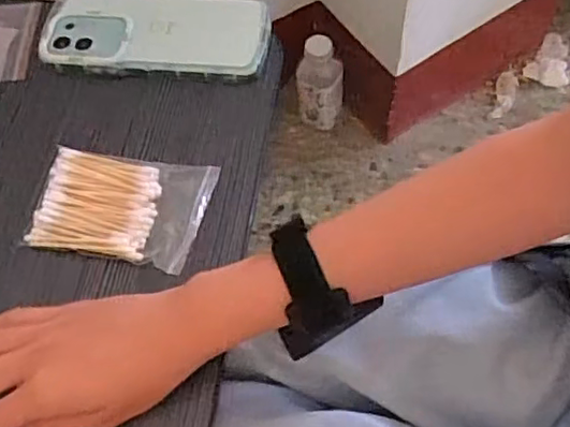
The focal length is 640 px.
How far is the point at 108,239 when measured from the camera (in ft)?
1.352

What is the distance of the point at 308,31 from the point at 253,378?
614mm

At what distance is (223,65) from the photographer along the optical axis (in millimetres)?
472

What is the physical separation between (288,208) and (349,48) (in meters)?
0.253

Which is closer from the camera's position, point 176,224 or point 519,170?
point 519,170

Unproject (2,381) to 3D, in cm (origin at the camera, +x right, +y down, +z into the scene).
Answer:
(-14.7, 8.7, 35.1)

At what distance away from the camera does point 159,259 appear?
0.403 metres

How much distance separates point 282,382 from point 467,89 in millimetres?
734

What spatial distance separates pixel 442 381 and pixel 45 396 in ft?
0.795

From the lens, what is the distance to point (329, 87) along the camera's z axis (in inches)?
36.33

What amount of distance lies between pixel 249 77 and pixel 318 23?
1.591ft

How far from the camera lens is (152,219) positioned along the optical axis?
0.420 m

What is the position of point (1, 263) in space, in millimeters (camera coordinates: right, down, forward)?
(-180, 31, 423)

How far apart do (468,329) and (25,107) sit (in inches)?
13.91

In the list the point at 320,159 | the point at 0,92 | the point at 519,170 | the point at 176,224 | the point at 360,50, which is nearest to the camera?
the point at 519,170

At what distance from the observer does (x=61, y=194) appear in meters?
0.426

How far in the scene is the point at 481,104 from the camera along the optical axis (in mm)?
1035

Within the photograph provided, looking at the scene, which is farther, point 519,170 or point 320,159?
point 320,159

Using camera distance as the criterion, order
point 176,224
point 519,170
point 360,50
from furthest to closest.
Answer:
point 360,50 > point 176,224 > point 519,170

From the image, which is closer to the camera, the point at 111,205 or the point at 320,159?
the point at 111,205

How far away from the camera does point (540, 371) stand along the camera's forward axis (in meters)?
0.424

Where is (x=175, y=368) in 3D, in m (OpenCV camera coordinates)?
(-0.059, 0.083, 0.360)

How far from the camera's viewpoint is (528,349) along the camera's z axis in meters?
0.424
